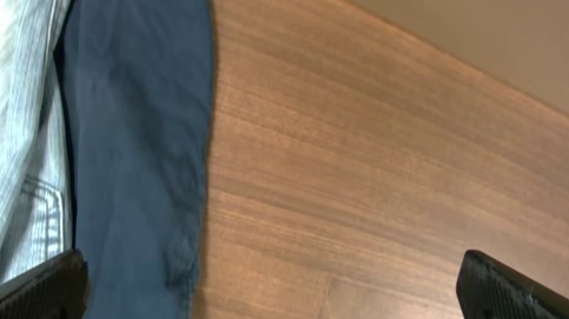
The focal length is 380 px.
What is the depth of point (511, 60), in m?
0.43
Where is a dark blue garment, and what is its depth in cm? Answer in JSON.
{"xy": [136, 58], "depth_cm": 29.2}
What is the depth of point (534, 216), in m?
0.43
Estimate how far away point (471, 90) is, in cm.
44.6
